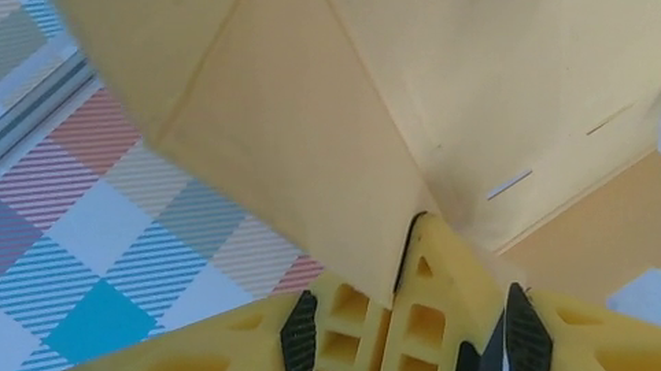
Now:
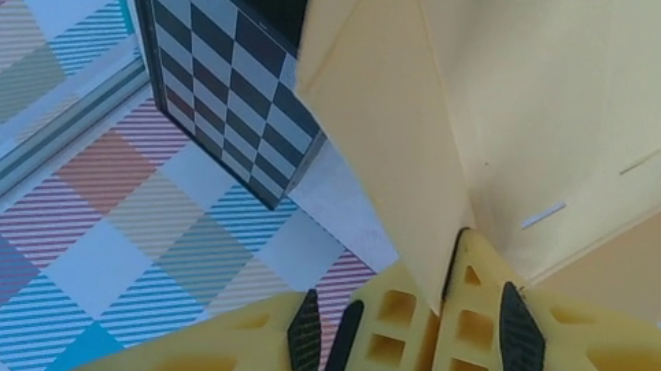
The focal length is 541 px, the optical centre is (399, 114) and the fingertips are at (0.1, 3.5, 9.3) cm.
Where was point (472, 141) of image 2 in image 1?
[419, 126]
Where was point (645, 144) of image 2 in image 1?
[611, 102]
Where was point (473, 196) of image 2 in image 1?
[429, 177]
